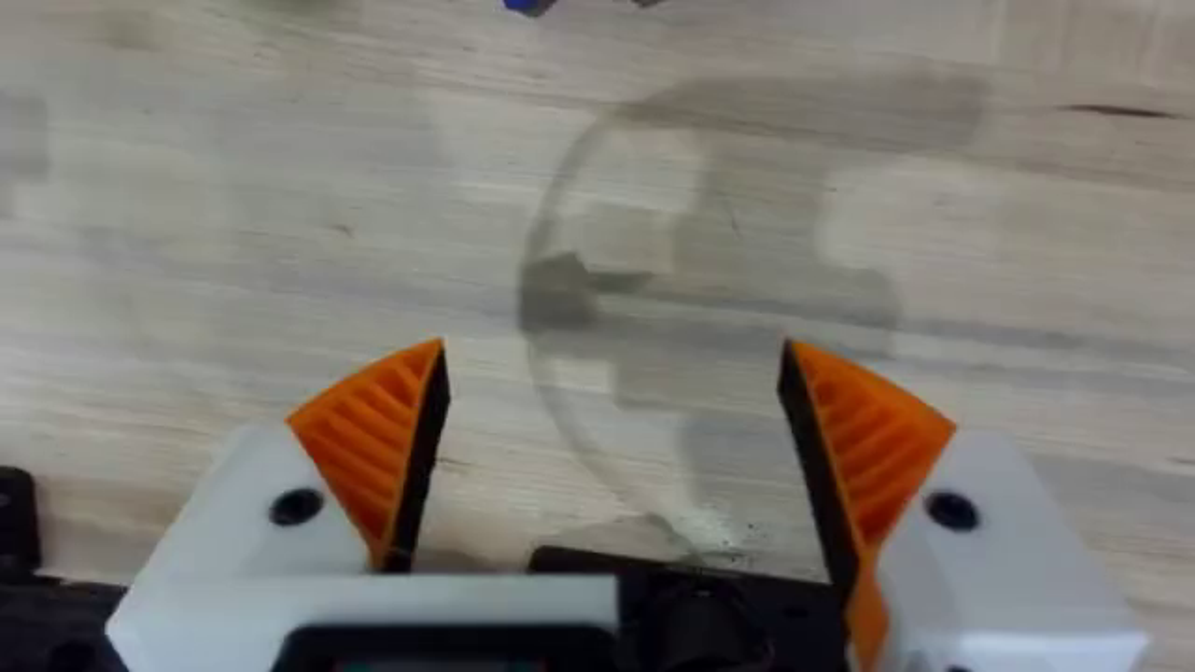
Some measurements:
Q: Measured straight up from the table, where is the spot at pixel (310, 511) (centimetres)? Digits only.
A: 26.9
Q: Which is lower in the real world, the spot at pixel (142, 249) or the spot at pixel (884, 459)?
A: spot at pixel (142, 249)
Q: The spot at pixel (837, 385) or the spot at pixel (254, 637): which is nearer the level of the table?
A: spot at pixel (837, 385)
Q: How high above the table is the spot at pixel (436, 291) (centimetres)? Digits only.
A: 0.0
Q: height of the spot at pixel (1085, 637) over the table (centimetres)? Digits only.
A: 28.5
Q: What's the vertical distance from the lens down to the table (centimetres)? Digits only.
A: 35.2
